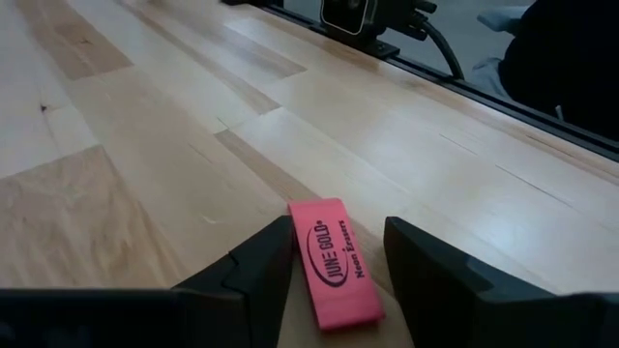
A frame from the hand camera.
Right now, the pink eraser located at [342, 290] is 0.02 metres from the gripper tips.
